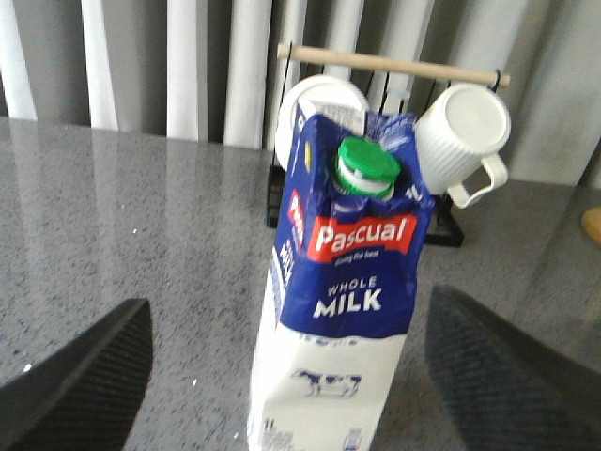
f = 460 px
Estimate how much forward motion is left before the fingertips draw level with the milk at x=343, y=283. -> To be level with the milk at x=343, y=283, the gripper must still advance 0.094m.
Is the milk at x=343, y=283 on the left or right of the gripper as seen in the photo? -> Measured against the claw, the milk at x=343, y=283 lies right.
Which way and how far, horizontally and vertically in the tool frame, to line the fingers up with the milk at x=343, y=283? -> In the end effector's frame, pointing the fingers straight at the milk at x=343, y=283 calls for a shift of 0.022m to the right and 0.039m down.
